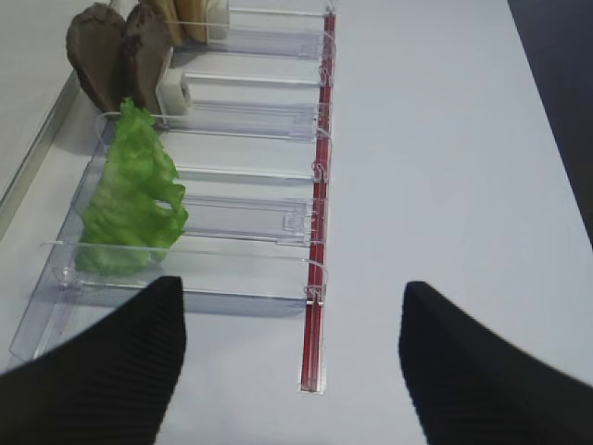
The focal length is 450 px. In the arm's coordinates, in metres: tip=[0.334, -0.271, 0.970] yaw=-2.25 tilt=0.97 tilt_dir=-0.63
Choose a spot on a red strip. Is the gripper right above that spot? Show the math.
Red strip: pixel (319, 232)
Spot straight below the gripper: (319, 417)
Gap right in the image ~ 0.004 m
Gap up in the image ~ 0.128 m
Image right, in the arm's axes = (cos(yaw), sin(yaw)) = (cos(-2.25), sin(-2.25)) = (-0.628, -0.778)
Image up, in the arm's axes = (-sin(yaw), cos(yaw)) = (0.778, -0.628)
Move = gap right * image right + gap up * image up = 0.004 * (-0.628, -0.778) + 0.128 * (0.778, -0.628) = (0.097, -0.083) m
Goal = tip + move = (0.334, -0.271) + (0.097, -0.083) = (0.431, -0.354) m
Distance to move = sqrt(0.097**2 + (-0.083)**2) = 0.128 m
Lined up (within 0.02 m)? 0.128 >= 0.02, so no
